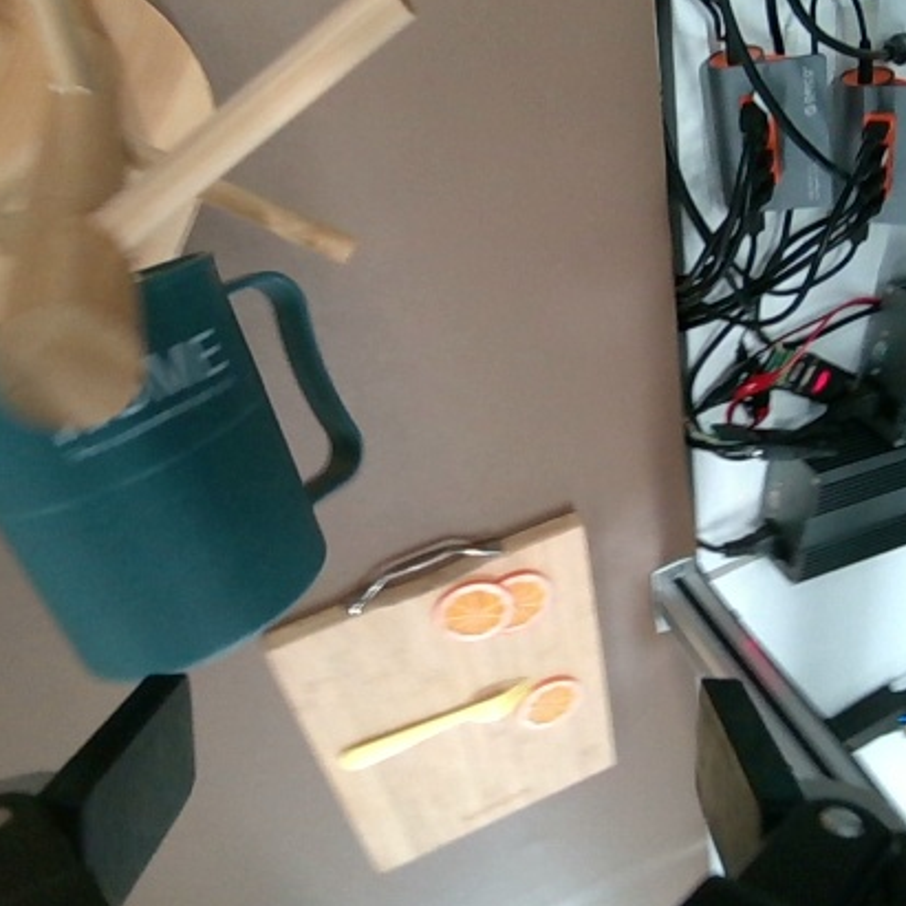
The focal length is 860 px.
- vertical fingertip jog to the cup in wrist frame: 3.2 cm up
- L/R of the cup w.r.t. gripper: left
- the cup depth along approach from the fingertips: 3.1 cm
